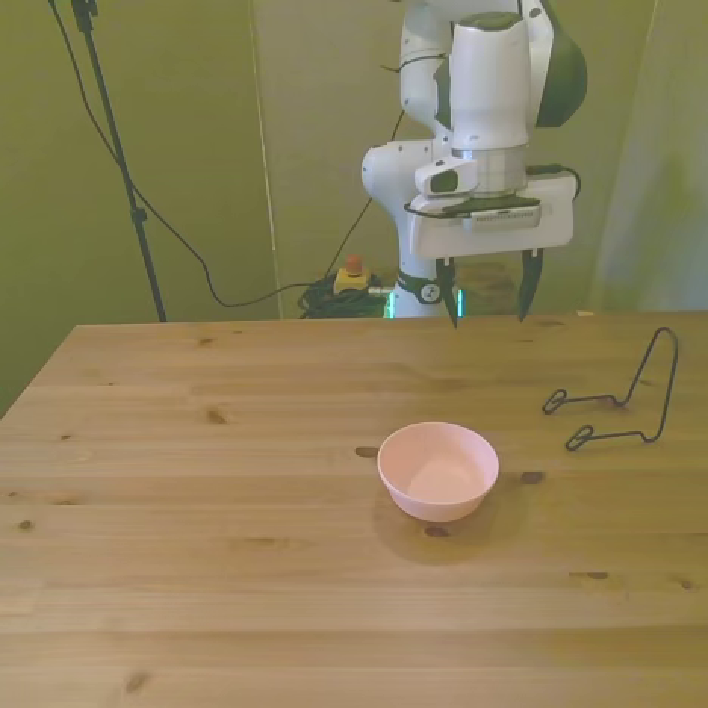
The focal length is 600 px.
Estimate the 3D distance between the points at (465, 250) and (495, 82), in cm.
18.6
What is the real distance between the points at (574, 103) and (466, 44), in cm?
17.4
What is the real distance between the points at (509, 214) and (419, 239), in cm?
10.8
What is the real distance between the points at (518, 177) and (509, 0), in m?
0.283
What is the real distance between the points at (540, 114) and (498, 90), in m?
0.121
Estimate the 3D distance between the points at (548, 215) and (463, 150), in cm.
13.1
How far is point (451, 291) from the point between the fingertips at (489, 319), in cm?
7.1
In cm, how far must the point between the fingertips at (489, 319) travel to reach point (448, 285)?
8.0
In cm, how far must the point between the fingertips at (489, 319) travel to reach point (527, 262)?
8.9
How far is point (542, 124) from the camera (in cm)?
72.9
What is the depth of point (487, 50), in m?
0.604
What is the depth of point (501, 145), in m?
0.642
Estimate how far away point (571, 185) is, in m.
0.699
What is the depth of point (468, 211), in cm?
69.9
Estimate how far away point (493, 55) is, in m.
0.604
